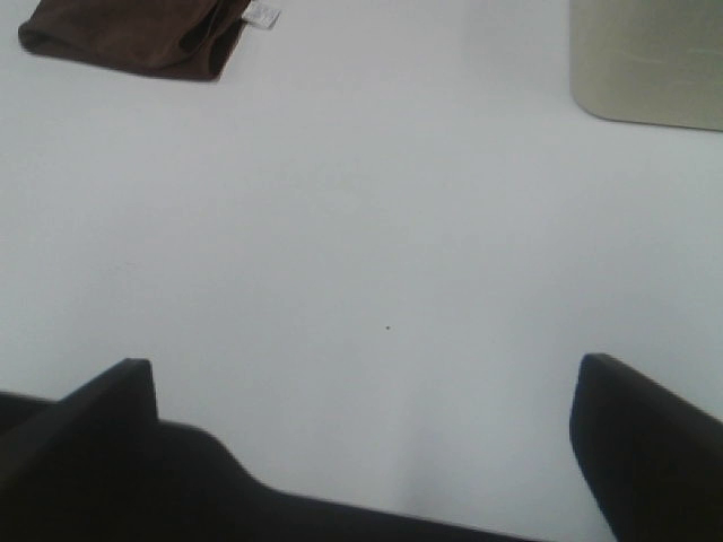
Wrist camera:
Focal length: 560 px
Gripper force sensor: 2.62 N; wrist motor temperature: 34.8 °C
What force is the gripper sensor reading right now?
The gripper force sensor reads 2.62 N.
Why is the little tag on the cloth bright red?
The little tag on the cloth is actually white, not red.
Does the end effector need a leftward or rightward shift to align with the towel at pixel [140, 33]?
left
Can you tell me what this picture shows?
It shows a mostly bare, pale surface with a dark brown cloth at the top left, part of a beige object with a rounded corner at the top right, and the dark gripper at the bottom.
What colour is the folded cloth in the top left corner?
The folded cloth is dark brown.
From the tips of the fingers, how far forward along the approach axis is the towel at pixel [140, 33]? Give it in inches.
15.8
